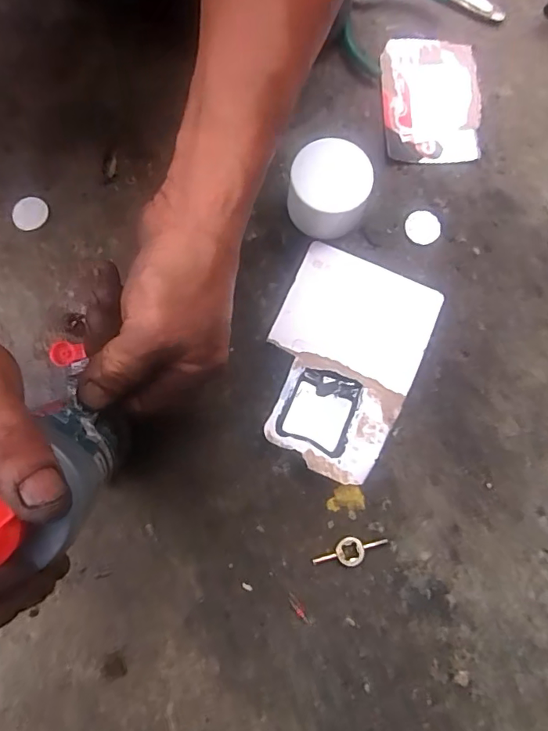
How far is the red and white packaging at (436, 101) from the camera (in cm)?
41.3
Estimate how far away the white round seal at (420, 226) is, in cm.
39.6
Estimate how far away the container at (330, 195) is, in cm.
37.1
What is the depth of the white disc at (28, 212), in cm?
39.6
